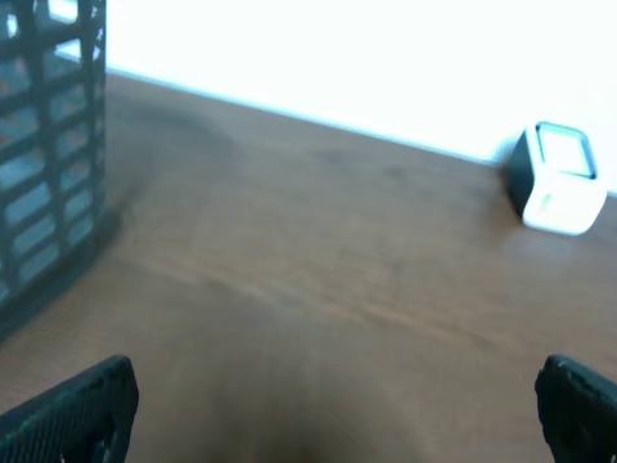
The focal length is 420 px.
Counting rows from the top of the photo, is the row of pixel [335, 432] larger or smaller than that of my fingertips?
larger

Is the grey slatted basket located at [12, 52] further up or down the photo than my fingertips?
up

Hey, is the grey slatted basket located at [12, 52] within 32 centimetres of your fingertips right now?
yes

